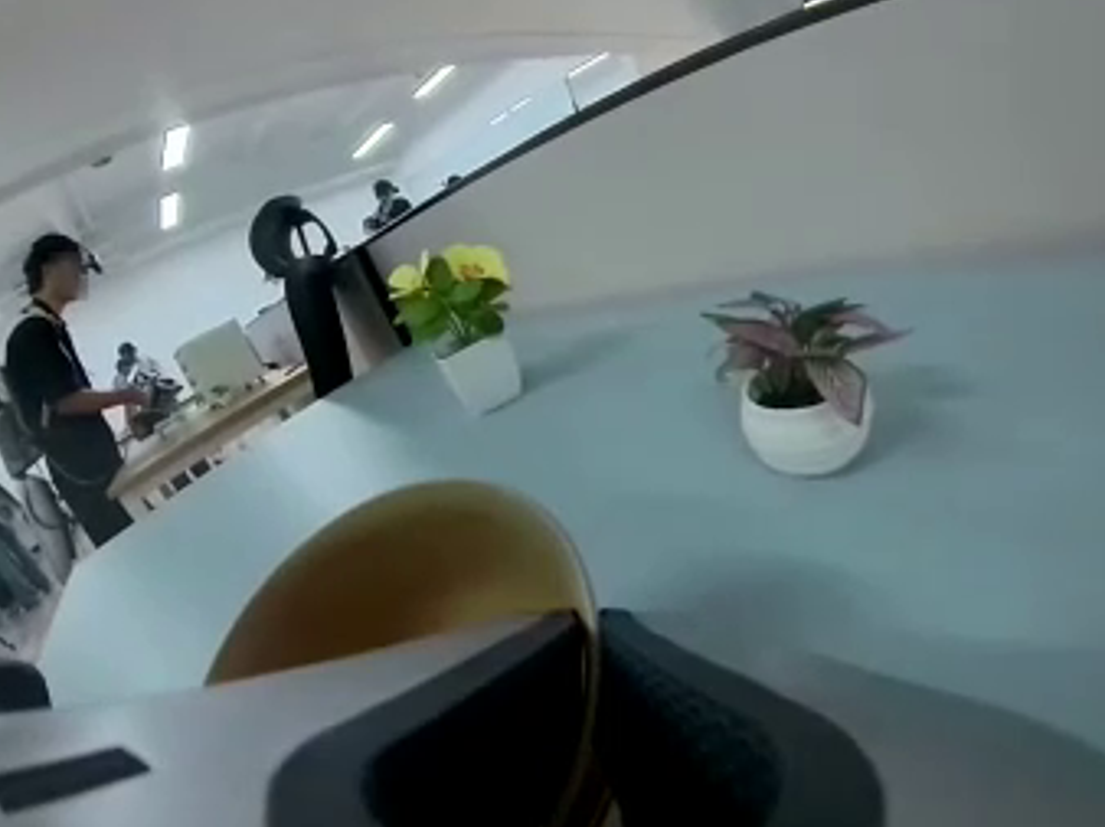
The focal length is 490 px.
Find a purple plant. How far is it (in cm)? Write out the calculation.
Location: (796, 354)
Endpoints: (789, 408), (808, 308)
Span in the image = sqrt((808 - 789)**2 + (408 - 308)**2) = 102 px
True span ~ 4.5 cm
Distance from the camera = focal length * true span / span in the image = 490 * 4.5 / 102 = 21.6 cm
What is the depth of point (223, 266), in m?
4.123
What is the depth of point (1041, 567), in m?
0.132
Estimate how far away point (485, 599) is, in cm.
13.8
